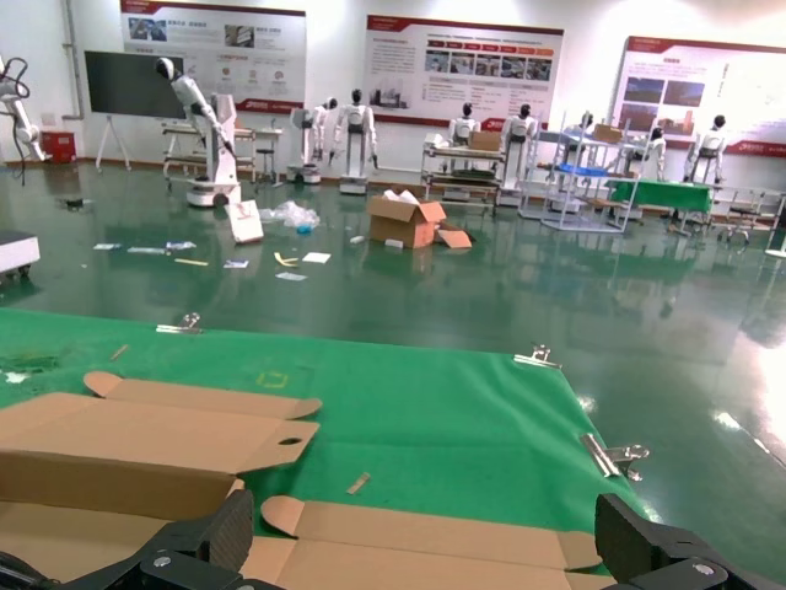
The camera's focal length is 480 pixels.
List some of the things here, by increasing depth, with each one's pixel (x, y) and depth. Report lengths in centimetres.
- flattened cardboard box: [333, 546], 41.2 cm
- flattened cardboard box: [85, 481], 42.5 cm
- silver metal binder clip: [613, 461], 55.6 cm
- green covered table: [453, 433], 58.4 cm
- white humanoid robot: [19, 250], 271.8 cm
- brown cardboard box: [407, 223], 434.8 cm
- brown cardboard box: [451, 235], 475.0 cm
- clear plastic bag: [292, 214], 497.3 cm
- green covered table: [674, 196], 520.0 cm
- white humanoid robot: [220, 187], 538.1 cm
- brown cardboard box: [604, 133], 551.1 cm
- white humanoid robot: [710, 146], 597.5 cm
- white humanoid robot: [518, 130], 612.8 cm
- brown cardboard box: [479, 140], 621.6 cm
- red toolbox: [60, 146], 638.2 cm
- black display screen: [129, 84], 642.9 cm
- white wall poster: [254, 55], 668.4 cm
- white humanoid robot: [359, 119], 710.5 cm
- white humanoid robot: [321, 112], 728.7 cm
- white humanoid robot: [305, 170], 757.4 cm

